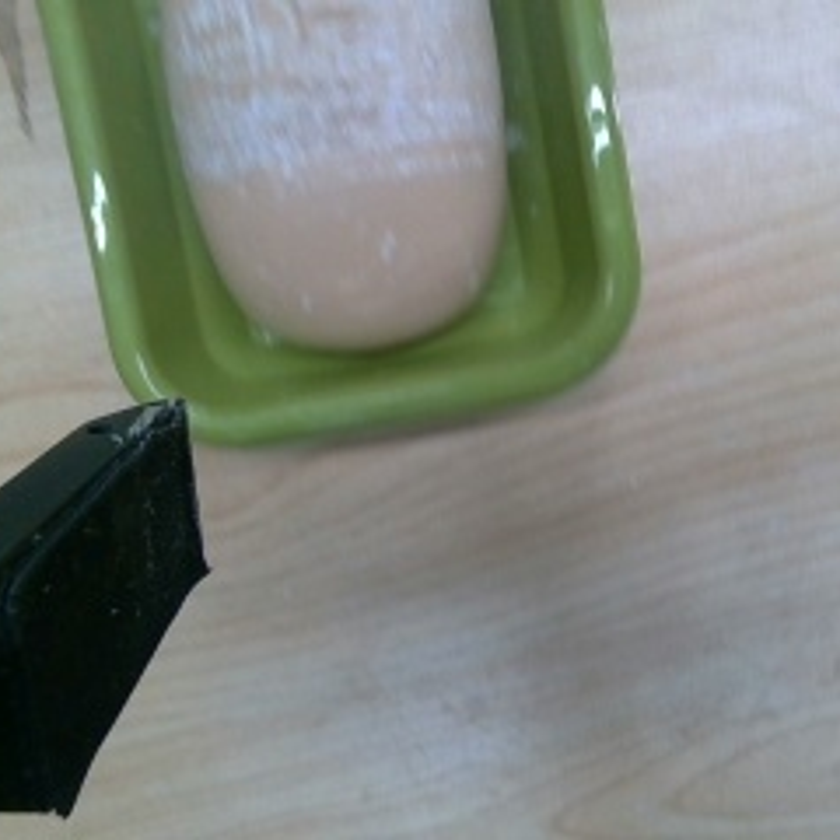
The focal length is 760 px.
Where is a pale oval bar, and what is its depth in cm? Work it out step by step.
Position in the image: (337, 180)
Endpoints: (187, 175), (505, 175)
Span in the image = 505 - 187 = 318 px
Physical span ≈ 5.5 cm
Depth = focal length × physical span / span in the image = 760 × 5.5 / 318 = 13.1 cm
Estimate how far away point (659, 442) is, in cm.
16.8
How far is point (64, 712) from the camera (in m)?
0.067
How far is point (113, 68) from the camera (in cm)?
13.4
